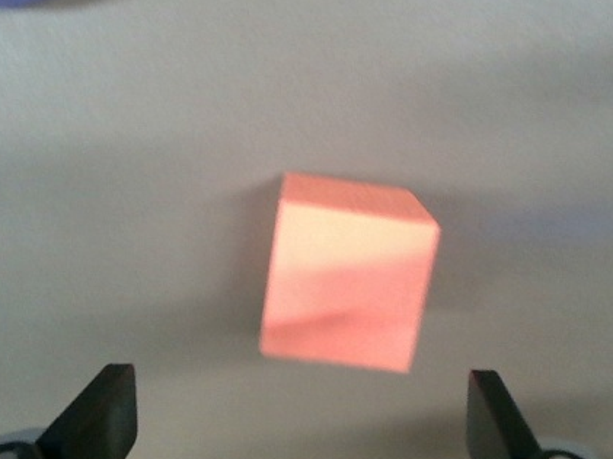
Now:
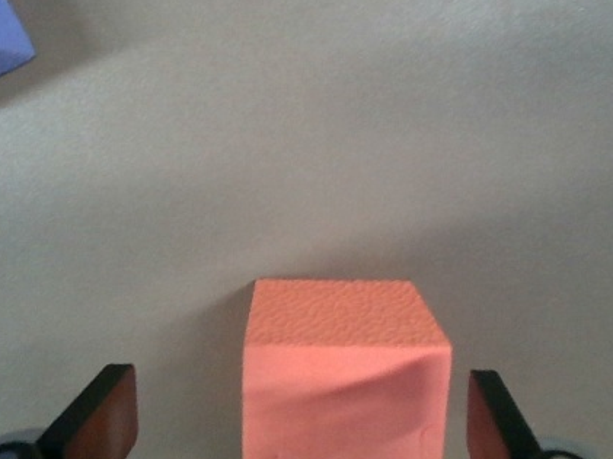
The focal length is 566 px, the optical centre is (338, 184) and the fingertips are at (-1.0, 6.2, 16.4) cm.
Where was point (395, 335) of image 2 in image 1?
[396, 214]
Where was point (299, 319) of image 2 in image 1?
[322, 196]
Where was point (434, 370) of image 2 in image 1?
[423, 242]
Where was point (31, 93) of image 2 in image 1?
out of view
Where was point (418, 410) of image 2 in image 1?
[406, 271]
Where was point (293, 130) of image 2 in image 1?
[332, 54]
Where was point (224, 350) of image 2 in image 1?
[251, 230]
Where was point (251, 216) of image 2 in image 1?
[288, 119]
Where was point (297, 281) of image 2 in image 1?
[319, 177]
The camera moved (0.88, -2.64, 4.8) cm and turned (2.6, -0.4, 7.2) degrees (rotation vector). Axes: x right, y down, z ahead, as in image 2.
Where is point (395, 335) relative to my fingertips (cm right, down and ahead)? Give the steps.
In image 1: (396, 214)
Lens distortion: small
With the camera's turn undone = (396, 214) rotated by (-2.6, 0.4, -7.2) degrees = (405, 232)
Parallax in y = 232 - 335 = -103 px
Pixels from centre = 232 - 184 = 48 px
Depth = (focal length * move down - pixels from centre * move ahead) / parallax = (566 * (-2.64) - 48 * 4.8) / (-103) = (-1494.24 - 230.4) / (-103) = -1724.64 / (-103) = 16.7 cm
Right of the camera = (x - centre x) * depth / focal length = (395 - 338) * 16.7 / 566 = 1.7 cm
Down from the camera = (y - centre y) * depth / focal length = (335 - 184) * 16.7 / 566 = 4.5 cm
From the fingertips = (right, down, depth) - fingertips = (1.7, 4.5, 16.7) - (-1.0, 6.2, 16.4) = (2.7, -1.7, 0.3) cm
Would closing now pinch that exact spot? maybe
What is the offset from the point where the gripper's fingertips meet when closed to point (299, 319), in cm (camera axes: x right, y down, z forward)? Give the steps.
In image 1: (322, 196)
Lens distortion: small
With the camera's turn undone = (322, 196) rotated by (-2.6, 0.4, -7.2) degrees = (329, 223)
Parallax in y = 223 - 319 = -96 px
Pixels from centre = 223 - 184 = 39 px
Depth = (focal length * move down - pixels from centre * move ahead) / parallax = (566 * (-2.64) - 39 * 4.8) / (-96) = (-1494.24 - 187.2) / (-96) = -1681.44 / (-96) = 17.5 cm
Right of the camera = (x - centre x) * depth / focal length = (299 - 338) * 17.5 / 566 = -1.2 cm
Down from the camera = (y - centre y) * depth / focal length = (319 - 184) * 17.5 / 566 = 4.2 cm
From the fingertips = (right, down, depth) - fingertips = (-1.2, 4.2, 17.5) - (-1.0, 6.2, 16.4) = (-0.2, -2.0, 1.1) cm
Would closing now pinch that exact spot? no
